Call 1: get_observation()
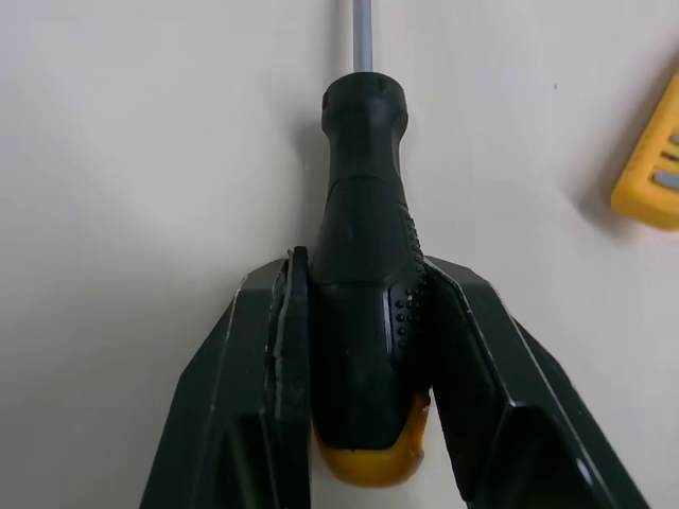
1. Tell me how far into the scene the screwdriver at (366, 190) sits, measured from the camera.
90mm
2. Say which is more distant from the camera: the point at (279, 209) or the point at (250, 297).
The point at (279, 209)
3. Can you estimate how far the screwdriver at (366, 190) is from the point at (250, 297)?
35mm
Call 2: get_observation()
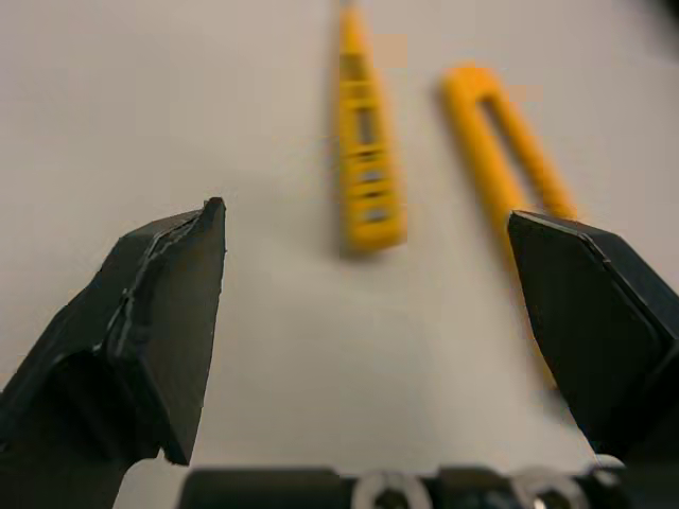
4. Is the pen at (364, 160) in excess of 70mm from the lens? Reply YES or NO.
YES
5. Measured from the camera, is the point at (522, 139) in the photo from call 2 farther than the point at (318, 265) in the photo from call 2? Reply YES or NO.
YES
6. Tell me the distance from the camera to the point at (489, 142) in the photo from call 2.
147mm
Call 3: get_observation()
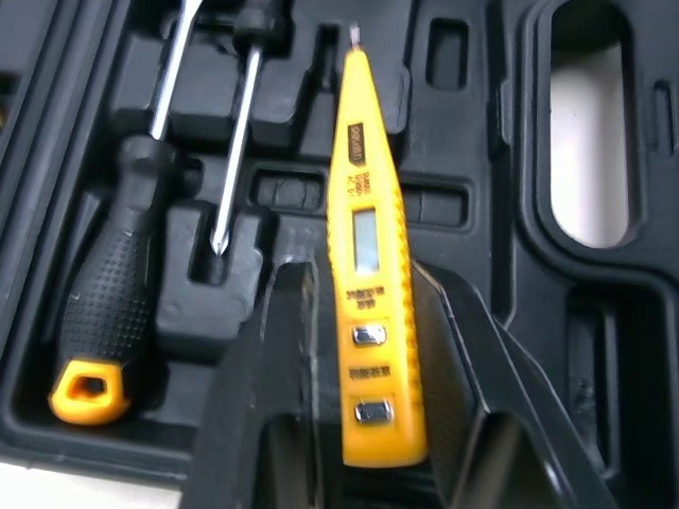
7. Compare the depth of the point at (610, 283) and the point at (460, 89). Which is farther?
The point at (460, 89)
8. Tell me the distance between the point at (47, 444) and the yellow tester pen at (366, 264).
94mm
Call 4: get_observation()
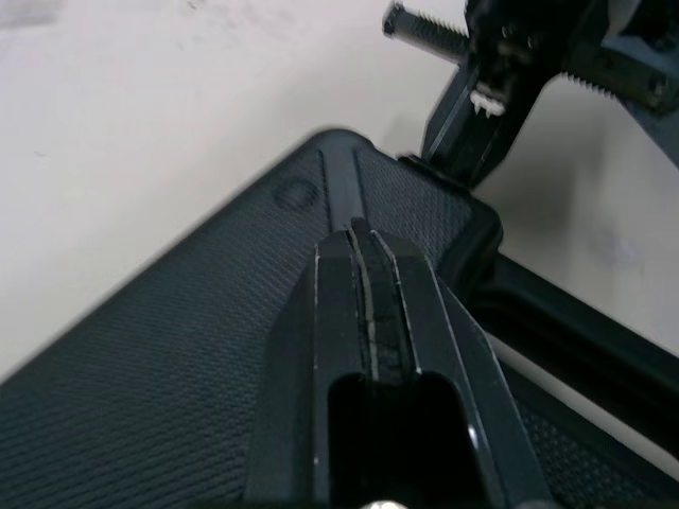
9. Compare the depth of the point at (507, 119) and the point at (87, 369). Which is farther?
The point at (507, 119)
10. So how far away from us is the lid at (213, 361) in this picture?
95mm
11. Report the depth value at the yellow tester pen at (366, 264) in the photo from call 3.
91mm
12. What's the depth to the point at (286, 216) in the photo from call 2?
131mm
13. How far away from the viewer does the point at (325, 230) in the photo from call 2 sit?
132mm
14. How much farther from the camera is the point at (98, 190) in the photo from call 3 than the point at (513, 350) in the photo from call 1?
71mm
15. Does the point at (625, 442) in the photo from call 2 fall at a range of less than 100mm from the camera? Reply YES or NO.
YES
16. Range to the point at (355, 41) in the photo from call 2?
162mm
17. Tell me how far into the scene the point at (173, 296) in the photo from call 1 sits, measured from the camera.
98mm
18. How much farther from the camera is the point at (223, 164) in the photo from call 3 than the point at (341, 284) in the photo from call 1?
64mm
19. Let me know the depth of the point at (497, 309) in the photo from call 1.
68mm
